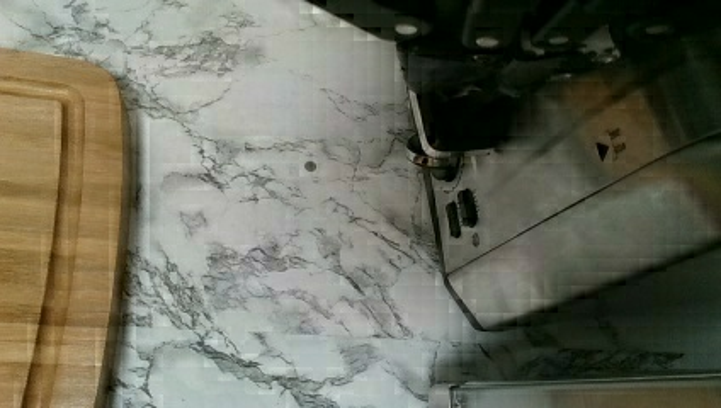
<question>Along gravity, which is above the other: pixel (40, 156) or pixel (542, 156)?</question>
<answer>Pixel (542, 156).</answer>
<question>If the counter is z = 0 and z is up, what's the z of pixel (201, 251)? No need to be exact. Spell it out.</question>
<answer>Zero inches.</answer>
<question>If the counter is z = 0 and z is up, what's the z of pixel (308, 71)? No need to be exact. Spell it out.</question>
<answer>Zero inches.</answer>
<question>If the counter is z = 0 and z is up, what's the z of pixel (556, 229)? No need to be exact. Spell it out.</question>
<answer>Four inches.</answer>
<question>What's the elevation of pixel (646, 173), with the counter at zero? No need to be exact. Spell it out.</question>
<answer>Six inches.</answer>
